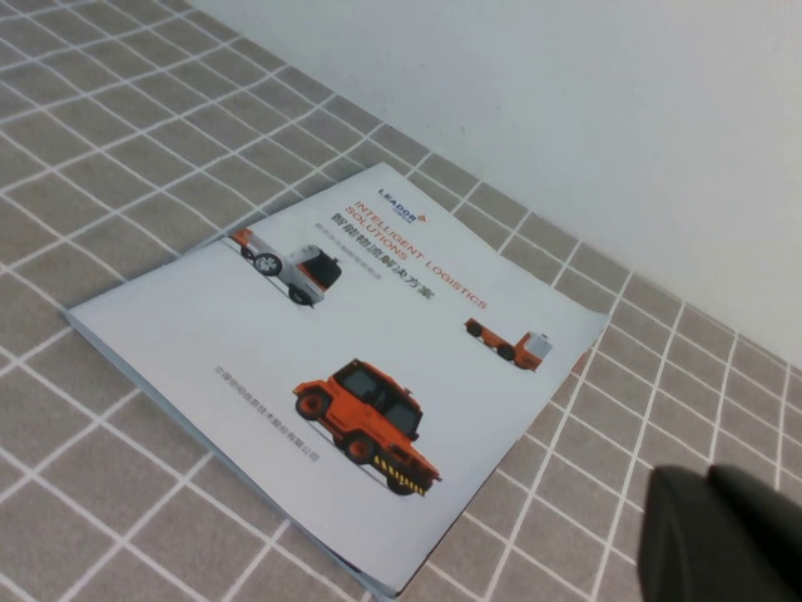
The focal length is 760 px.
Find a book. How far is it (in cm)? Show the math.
Pixel: (355, 351)
Edge pixels: (234, 231), (498, 462)
Apparent size = √((498 − 234)² + (462 − 231)²) = 351 px
True size ≈ 20.4 cm
Depth = focal length × true size ÷ apparent size = 760 × 20.4 ÷ 351 = 44.2 cm
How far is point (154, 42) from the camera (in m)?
0.570
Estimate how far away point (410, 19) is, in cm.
56.9
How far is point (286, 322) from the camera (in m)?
0.423
